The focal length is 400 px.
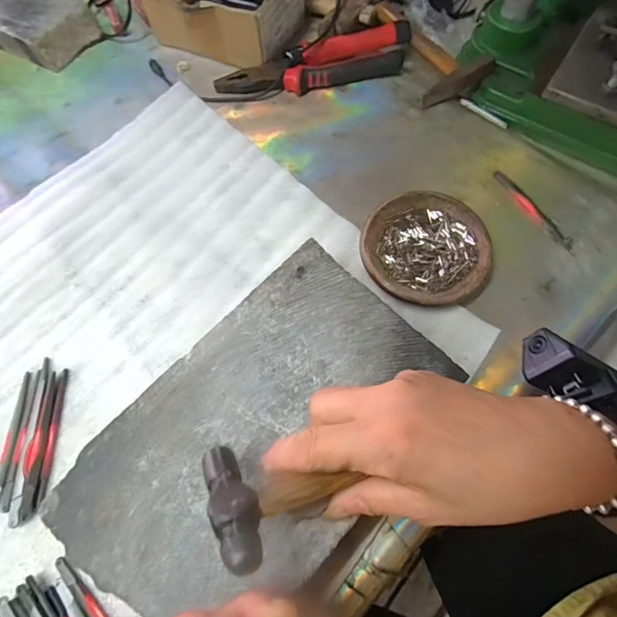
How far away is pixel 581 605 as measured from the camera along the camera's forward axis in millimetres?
316

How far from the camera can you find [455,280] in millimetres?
348

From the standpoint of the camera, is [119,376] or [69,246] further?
[69,246]

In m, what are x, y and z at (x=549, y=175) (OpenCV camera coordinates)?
(0.236, -0.131, 0.397)

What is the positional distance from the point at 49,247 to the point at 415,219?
340 mm

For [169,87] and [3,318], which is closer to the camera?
[3,318]

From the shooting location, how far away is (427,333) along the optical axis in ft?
1.128

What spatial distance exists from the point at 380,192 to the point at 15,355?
36.0 centimetres

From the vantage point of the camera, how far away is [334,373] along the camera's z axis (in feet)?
0.885

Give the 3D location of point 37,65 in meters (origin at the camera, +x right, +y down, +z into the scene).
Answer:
(-0.337, -0.302, 0.501)

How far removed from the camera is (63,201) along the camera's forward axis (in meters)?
0.394

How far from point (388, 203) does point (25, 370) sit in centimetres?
34.4

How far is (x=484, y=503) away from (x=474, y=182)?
1.053 feet

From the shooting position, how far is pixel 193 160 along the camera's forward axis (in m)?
0.420

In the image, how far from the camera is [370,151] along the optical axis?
1.388 ft

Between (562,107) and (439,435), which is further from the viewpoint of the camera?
(562,107)

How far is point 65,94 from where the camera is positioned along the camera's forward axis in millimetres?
477

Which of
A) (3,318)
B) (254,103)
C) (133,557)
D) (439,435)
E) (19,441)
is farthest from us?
(254,103)

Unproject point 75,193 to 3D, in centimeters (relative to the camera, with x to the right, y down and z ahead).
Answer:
(-23.0, -11.3, 39.8)

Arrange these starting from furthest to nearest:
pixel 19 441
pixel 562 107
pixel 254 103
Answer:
pixel 254 103
pixel 562 107
pixel 19 441

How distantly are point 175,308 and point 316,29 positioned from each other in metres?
0.375

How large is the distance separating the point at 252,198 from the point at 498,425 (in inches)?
11.99

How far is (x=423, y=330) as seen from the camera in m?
0.345
